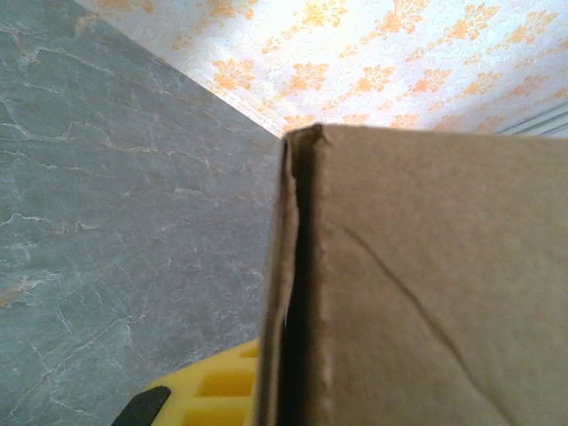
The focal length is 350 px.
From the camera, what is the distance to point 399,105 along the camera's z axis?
20.75 inches

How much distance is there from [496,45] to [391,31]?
0.164 m

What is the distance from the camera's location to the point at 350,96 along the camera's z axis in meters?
0.483

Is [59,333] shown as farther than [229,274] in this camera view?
No

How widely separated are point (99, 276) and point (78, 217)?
0.131 feet

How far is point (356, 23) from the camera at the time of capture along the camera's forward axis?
37.3cm

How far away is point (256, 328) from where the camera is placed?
32.6 centimetres

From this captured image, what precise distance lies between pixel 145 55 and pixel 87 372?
284mm

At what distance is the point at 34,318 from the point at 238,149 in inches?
11.23

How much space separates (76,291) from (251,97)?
0.319m

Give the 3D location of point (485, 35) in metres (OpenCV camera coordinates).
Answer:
(0.255, -0.221, 0.430)

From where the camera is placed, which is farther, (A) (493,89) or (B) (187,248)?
(A) (493,89)

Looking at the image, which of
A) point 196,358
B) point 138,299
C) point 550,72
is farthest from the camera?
point 550,72

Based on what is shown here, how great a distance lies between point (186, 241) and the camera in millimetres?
293

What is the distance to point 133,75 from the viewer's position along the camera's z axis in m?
0.314

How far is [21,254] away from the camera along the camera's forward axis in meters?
0.187

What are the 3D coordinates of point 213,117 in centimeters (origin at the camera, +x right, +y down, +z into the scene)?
(-7.6, -11.1, 40.1)

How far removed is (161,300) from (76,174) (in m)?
0.104

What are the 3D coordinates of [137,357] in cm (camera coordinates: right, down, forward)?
(-9.0, 9.1, 21.9)

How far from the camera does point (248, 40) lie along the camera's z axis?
1.194 ft

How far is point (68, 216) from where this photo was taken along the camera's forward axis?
0.216m

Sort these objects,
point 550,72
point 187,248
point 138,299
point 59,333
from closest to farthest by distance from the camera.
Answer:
point 59,333 < point 138,299 < point 187,248 < point 550,72

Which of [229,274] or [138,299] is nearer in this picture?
[138,299]
